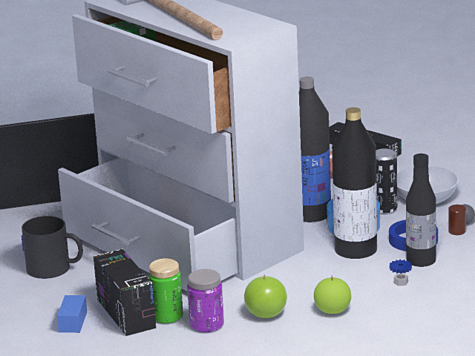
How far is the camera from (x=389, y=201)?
11.999 ft

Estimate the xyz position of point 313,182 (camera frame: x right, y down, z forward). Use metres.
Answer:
(0.160, 0.010, 3.616)

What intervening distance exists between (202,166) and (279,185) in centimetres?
16.2

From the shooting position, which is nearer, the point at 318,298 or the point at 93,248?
the point at 318,298

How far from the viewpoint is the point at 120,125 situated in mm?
3553

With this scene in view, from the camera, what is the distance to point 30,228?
11.531ft

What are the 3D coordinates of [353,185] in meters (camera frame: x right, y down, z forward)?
(0.232, 0.014, 3.427)

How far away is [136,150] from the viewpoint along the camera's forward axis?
11.620 feet

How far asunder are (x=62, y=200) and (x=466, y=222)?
0.85 meters

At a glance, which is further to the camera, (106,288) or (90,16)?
(90,16)

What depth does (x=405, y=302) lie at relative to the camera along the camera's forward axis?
3.33 metres

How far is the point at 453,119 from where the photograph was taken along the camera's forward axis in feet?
13.48

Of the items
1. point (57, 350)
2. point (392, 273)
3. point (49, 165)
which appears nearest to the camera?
point (57, 350)

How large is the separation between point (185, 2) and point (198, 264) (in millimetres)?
542

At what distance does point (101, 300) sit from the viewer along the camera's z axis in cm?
336.7

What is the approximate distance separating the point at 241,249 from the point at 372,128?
791mm

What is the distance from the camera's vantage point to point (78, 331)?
327.9cm
